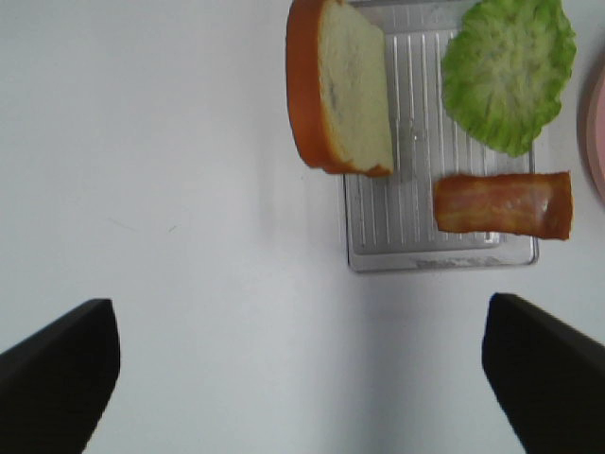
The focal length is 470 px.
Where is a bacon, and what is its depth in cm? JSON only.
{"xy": [522, 203], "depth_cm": 33.6}
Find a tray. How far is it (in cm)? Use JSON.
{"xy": [393, 234], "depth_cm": 37.8}
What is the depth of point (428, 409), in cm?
38.0
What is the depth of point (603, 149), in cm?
34.7
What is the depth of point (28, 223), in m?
0.384
